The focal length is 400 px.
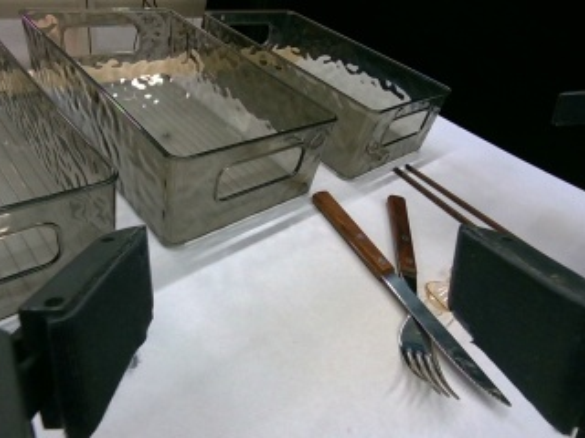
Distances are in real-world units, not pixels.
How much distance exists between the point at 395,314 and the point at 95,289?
0.241 metres

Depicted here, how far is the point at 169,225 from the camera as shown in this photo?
260mm

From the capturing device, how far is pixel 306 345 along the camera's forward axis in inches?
9.51

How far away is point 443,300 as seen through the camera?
0.298 m

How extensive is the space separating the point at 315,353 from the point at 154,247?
5.10 inches

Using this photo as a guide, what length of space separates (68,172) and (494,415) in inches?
12.07

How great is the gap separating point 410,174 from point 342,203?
0.371 feet

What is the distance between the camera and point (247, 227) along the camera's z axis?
1.015 ft

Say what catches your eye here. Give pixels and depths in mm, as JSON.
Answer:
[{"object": "knife", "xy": [377, 265], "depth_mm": 298}]

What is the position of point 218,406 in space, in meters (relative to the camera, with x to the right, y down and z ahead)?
(-0.038, 0.096, 0.202)

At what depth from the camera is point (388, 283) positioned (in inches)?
11.41

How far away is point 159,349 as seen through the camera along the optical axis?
0.216 m

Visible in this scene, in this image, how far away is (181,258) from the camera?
270mm

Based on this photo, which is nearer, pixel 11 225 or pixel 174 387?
pixel 11 225

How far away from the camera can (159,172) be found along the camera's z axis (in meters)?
0.239

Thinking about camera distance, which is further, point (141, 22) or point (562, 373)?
point (141, 22)

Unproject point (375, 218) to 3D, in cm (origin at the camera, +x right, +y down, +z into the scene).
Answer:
(7.4, -0.1, 36.1)

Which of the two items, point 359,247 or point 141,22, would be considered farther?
point 141,22
